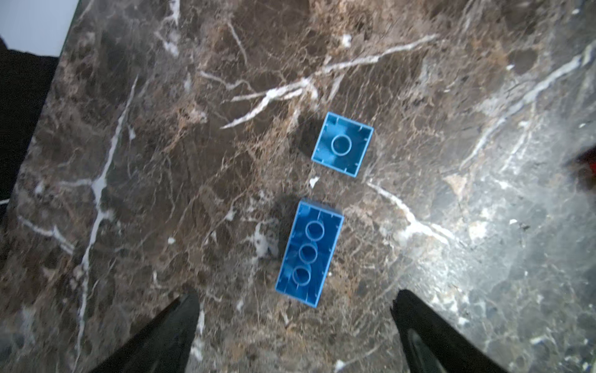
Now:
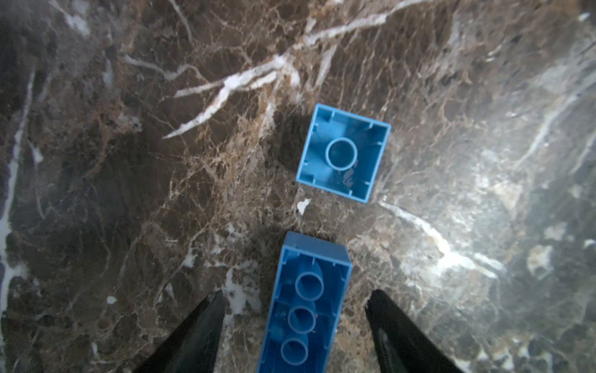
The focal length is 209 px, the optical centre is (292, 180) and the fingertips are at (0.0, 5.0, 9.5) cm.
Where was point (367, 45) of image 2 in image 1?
[364, 75]
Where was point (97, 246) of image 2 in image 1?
[165, 200]
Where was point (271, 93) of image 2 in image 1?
[297, 103]
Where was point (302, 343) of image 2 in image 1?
[307, 270]
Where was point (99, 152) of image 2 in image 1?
[175, 134]
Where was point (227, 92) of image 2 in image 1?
[267, 100]
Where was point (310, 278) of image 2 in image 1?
[315, 225]
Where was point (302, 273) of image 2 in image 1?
[310, 222]
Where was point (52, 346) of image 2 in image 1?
[124, 272]
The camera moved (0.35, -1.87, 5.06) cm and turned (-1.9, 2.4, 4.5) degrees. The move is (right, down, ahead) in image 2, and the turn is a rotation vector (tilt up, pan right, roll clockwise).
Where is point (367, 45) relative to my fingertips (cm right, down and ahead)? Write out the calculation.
Match in image 1: (364, 75)
Lens distortion: small
Corrected for the turn = (364, 75) rotated by (1.9, -2.4, -4.5) degrees = (347, 63)
Disparity in x = 347 - 367 = -20 px
Pixels from centre = 347 - 292 = 55 px
Depth = (focal length * move right - pixels from centre * move ahead) / disparity = (209 * 0.35 - 55 * 5.06) / (-20) = (73.15 - 278.3) / (-20) = -205.15 / (-20) = 10.3 cm
Right of the camera ≈ 3.6 cm
Down from the camera ≈ -6.3 cm
Offset = (right, down, depth) - fingertips = (3.6, -6.3, 10.3) - (0.0, 5.0, 9.5) = (3.6, -11.3, 0.8) cm
Would the fingertips close on that exact spot? no
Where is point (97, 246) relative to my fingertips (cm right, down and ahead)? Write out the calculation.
Match in image 1: (165, 200)
Lens distortion: small
Corrected for the turn = (165, 200) rotated by (1.9, -2.4, -4.5) degrees = (155, 204)
Disparity in x = 155 - 97 = 58 px
Pixels from centre = 155 - 292 = -137 px
Depth = (focal length * move right - pixels from centre * move ahead) / disparity = (209 * 0.35 - (-137) * 5.06) / 58 = (73.15 - (-693.22)) / 58 = 766.37 / 58 = 13.2 cm
Right of the camera ≈ -12.4 cm
Down from the camera ≈ 3.9 cm
Offset = (right, down, depth) - fingertips = (-12.4, 3.9, 13.2) - (0.0, 5.0, 9.5) = (-12.4, -1.1, 3.7) cm
Would the fingertips close on that exact spot? no
